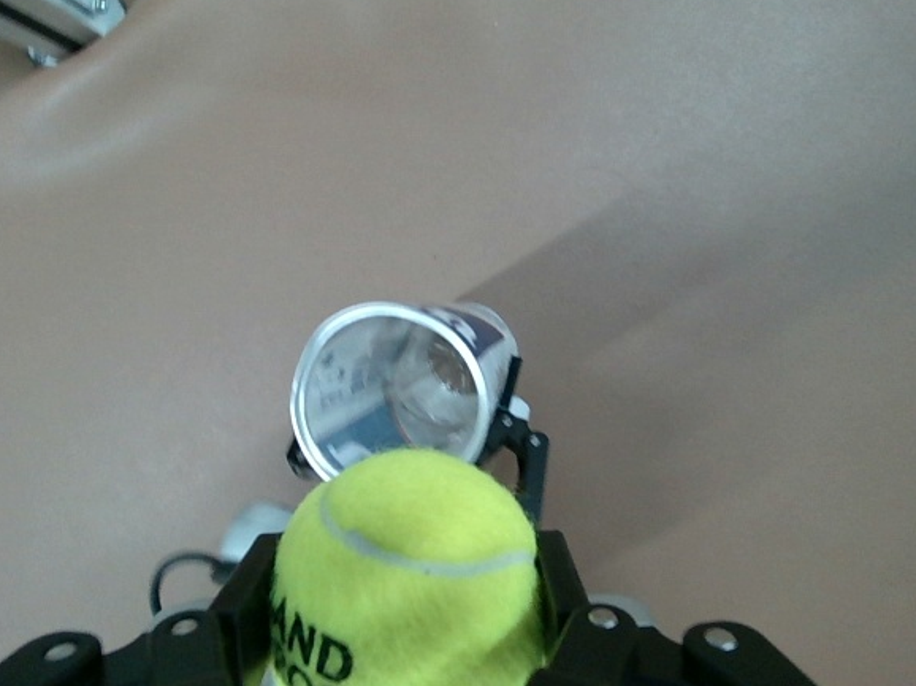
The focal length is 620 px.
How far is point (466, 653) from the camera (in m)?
0.112
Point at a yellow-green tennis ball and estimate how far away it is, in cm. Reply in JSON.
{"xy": [406, 604], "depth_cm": 11.2}
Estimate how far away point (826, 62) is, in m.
0.390
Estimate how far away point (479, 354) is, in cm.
24.2
